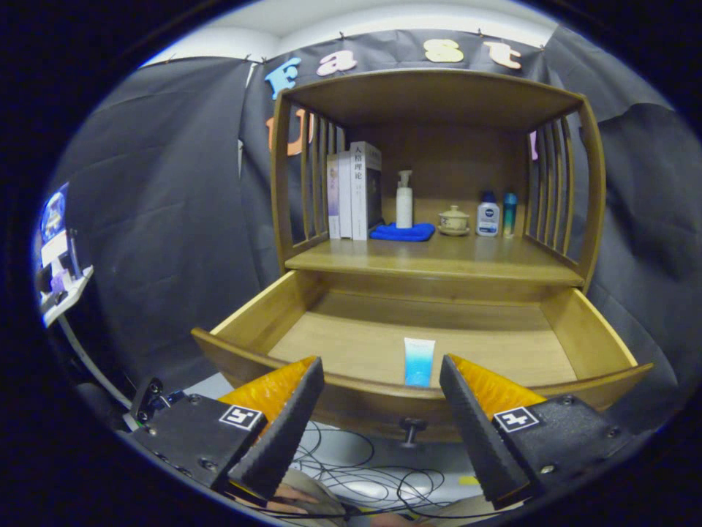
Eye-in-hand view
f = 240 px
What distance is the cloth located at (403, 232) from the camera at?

Roughly 55.5 centimeters.

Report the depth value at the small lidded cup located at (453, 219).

Roughly 54.3 centimeters.

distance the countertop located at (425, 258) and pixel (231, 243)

Roughly 99.2 centimeters.

